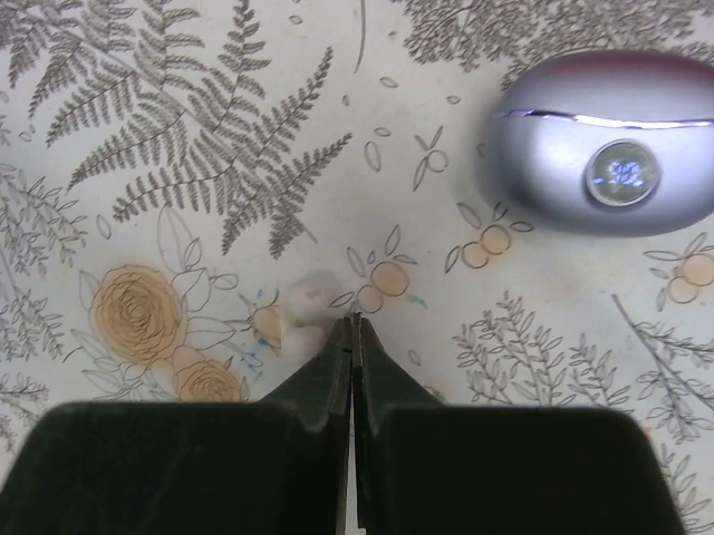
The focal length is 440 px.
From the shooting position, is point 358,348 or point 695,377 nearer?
point 358,348

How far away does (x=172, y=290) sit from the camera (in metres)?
0.164

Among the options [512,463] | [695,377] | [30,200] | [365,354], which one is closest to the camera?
[512,463]

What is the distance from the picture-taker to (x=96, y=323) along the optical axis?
0.172 metres

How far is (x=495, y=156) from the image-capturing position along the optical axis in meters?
0.118

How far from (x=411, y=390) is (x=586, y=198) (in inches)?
2.66

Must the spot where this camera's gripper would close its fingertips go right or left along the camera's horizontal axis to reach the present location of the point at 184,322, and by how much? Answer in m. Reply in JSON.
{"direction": "left", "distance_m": 0.064}

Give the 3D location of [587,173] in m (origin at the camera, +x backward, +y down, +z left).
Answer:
(-0.108, -0.025, -0.057)

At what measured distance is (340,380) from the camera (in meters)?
0.093

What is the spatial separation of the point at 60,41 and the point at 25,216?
6.7cm

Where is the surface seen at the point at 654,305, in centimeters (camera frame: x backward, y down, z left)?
(-13.5, 1.0, -9.3)

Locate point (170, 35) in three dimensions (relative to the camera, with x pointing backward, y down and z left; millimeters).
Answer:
(-150, -82, 65)

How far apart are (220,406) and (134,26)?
0.167 meters

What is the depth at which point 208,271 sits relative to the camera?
16.0cm

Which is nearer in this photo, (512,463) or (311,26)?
(512,463)

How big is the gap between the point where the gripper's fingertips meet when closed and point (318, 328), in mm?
14

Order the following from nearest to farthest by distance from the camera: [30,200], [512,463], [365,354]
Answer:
[512,463] → [365,354] → [30,200]

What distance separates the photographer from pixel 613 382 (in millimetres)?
140

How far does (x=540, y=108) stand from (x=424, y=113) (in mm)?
40

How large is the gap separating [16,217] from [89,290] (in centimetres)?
4.2

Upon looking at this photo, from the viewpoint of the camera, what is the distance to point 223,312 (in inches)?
6.35

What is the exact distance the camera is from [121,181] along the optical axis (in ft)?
0.529

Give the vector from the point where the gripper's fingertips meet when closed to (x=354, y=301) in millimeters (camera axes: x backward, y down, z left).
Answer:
(-3, -9, 0)

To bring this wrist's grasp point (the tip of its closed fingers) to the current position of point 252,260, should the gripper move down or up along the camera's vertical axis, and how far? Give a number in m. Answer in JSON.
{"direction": "up", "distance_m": 0.023}

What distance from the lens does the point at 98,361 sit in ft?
0.570

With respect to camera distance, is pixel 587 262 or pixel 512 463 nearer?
pixel 512 463

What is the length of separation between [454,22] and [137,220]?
12.9 cm
